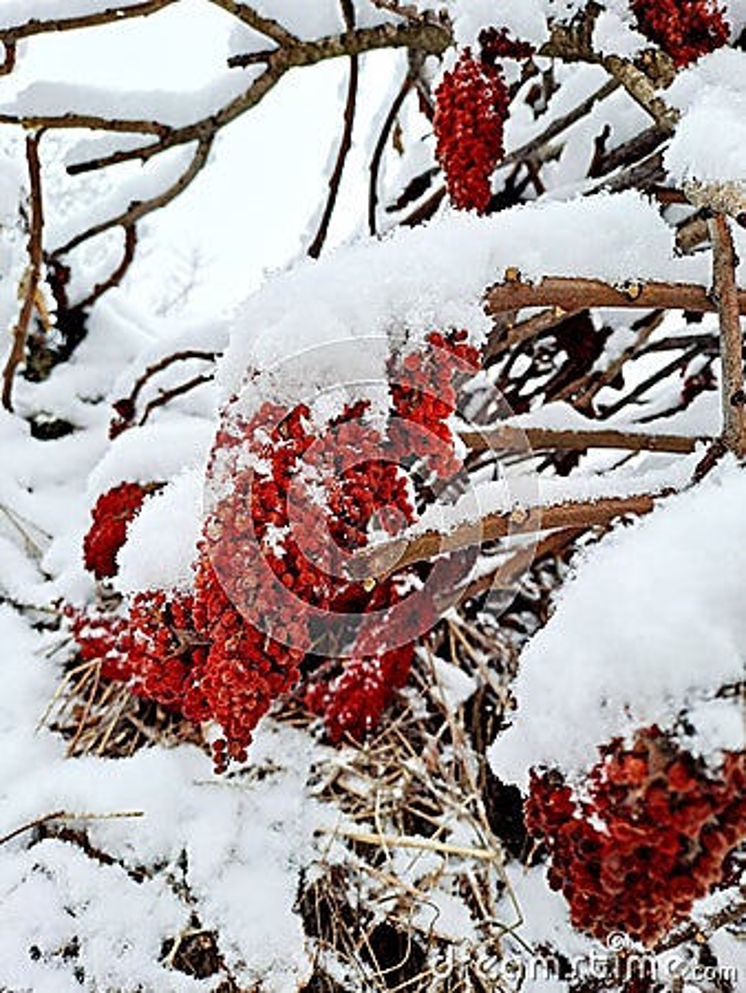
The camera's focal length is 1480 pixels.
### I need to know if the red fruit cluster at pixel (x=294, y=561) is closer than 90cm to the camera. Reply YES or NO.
YES

